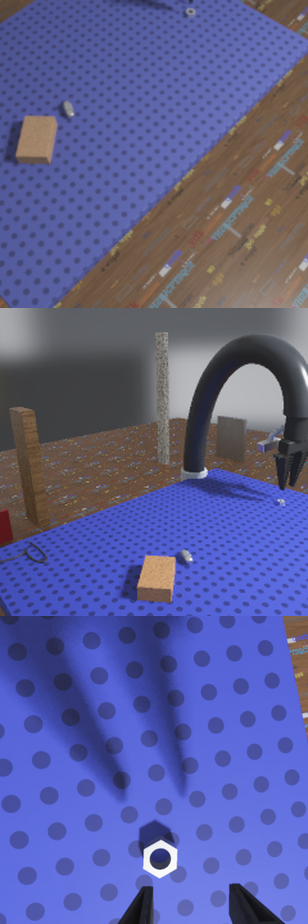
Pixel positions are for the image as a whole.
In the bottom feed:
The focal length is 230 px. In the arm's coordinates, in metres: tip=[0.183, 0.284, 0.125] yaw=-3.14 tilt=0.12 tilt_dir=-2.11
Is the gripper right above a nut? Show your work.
Nut: at (164, 865)
Going straight down, the gripper lands at: (178, 858)
Error right in the image ≈ -0.010 m
Error up in the image ≈ -0.002 m
Image right, in the arm's axes = (cos(yaw), sin(yaw)) = (cos(-3.14), sin(-3.14)) = (-1.000, -0.002)
Image up, in the arm's axes = (-sin(yaw), cos(yaw)) = (0.002, -1.000)
Move = error right × image right + error up × image up = -0.010 × (-1.000, -0.002) + (-0.002) × (0.002, -1.000) = (0.010, 0.002) m
Goal = tip + move = (0.183, 0.284) + (0.010, 0.002) = (0.193, 0.286) m
Distance to move = √(0.010² + 0.002²) = 0.010 m
Lined up (within 0.02 m)? 0.010 < 0.02, so yes
